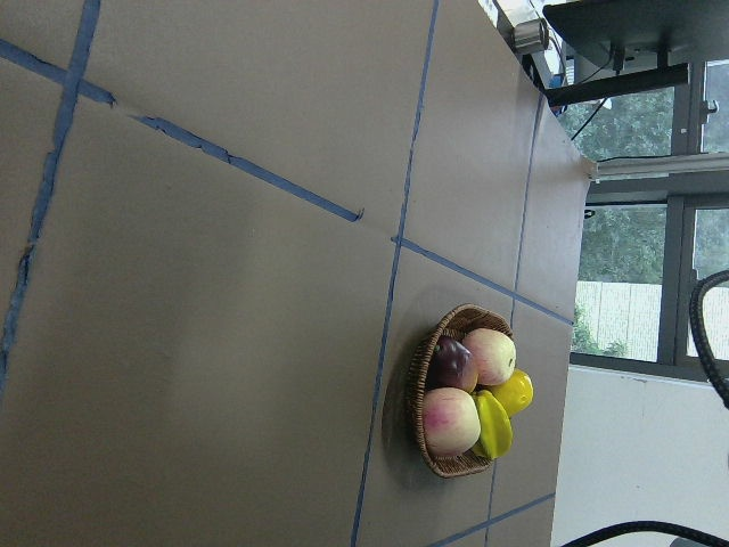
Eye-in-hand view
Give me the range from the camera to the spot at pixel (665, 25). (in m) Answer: Maybe 0.94 meters.
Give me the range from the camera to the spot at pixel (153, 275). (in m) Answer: Maybe 0.38 meters.
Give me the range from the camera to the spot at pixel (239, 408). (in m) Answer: Maybe 0.46 meters.
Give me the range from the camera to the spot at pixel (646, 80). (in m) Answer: Maybe 1.07 meters.
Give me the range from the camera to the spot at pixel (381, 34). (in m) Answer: Maybe 0.60 meters.
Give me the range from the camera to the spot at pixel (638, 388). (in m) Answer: Maybe 2.14 meters.
